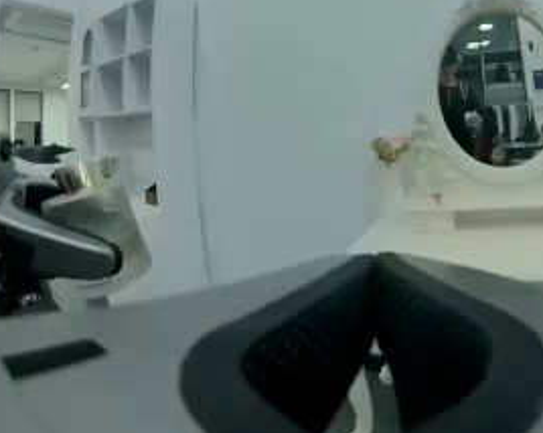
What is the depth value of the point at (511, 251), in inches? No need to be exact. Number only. 28
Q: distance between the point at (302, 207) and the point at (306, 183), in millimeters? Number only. 116
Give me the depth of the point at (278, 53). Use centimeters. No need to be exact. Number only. 128
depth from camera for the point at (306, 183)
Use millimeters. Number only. 1371
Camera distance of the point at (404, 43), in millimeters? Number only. 930
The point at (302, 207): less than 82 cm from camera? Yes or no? No
